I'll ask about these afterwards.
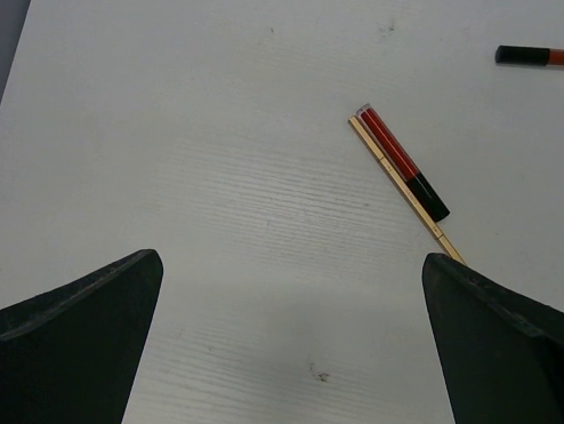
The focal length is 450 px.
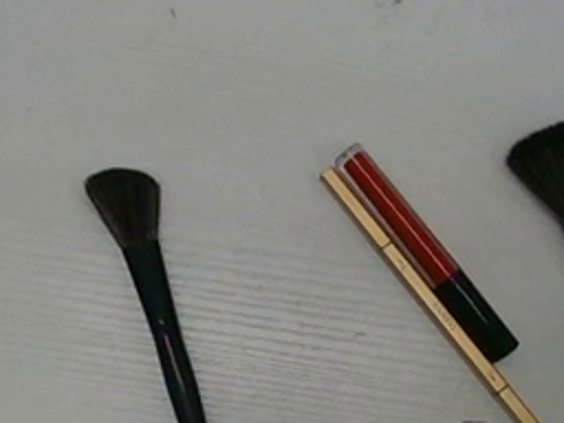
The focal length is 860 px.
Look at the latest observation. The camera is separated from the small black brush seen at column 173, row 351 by 332 mm.
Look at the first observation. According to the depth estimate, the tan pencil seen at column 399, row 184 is 330 mm from the camera.
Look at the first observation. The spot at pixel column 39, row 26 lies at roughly 361 mm from the camera.
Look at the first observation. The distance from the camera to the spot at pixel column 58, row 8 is 362 mm.
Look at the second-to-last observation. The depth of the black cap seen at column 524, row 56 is 332 mm.
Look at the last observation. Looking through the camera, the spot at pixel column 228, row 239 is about 353 mm away.
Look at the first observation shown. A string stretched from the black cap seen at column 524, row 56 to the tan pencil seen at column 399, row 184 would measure 141 mm.
